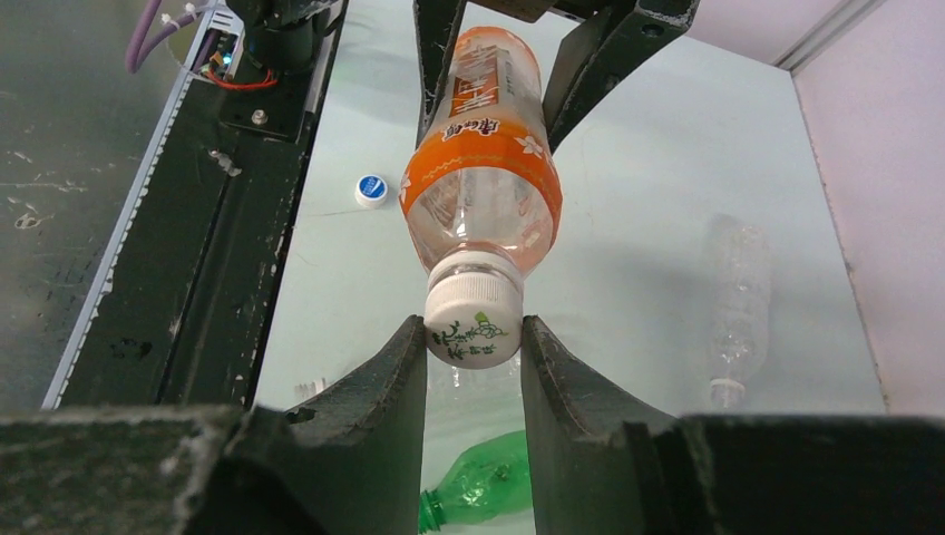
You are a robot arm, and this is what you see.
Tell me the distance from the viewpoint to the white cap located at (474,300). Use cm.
About 13.1 centimeters.
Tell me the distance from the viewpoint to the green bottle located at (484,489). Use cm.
About 36.7 centimeters.
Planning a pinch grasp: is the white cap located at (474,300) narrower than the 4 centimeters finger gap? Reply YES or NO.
YES.
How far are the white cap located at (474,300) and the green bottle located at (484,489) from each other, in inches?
About 11.2 inches.
